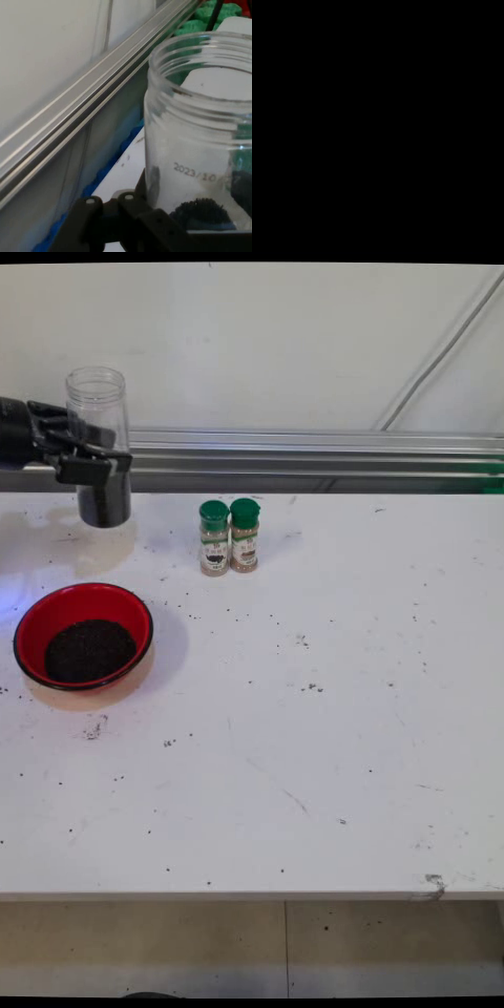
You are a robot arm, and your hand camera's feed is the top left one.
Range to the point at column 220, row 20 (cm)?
Around 87.3cm.
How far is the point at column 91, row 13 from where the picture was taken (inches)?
24.9in or so.
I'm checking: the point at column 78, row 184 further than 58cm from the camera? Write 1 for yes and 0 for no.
1
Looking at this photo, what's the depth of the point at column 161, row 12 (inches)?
The depth is 31.8in.
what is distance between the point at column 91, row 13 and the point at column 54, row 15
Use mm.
Roughly 109mm in a straight line.
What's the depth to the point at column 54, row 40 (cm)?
It's 56.5cm away.
